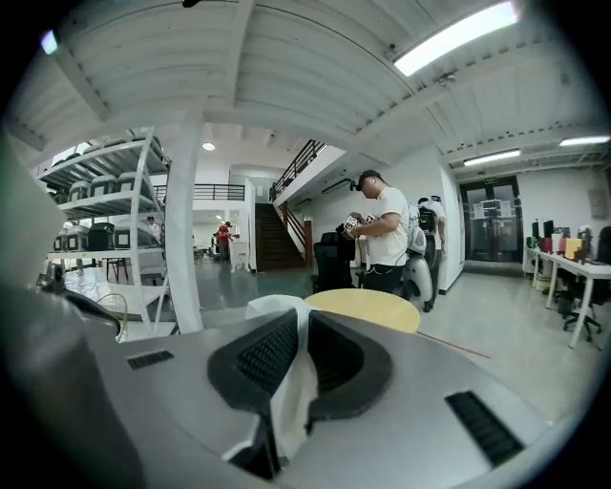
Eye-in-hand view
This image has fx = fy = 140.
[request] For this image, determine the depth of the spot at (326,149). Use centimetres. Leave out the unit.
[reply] 288.6
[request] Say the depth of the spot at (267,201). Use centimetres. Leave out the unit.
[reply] 768.0
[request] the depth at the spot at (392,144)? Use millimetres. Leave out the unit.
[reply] 2228
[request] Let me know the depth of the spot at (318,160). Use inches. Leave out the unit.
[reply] 127.2
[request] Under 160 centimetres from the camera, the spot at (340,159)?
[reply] nope
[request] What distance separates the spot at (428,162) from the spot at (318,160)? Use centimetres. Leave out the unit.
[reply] 238.6
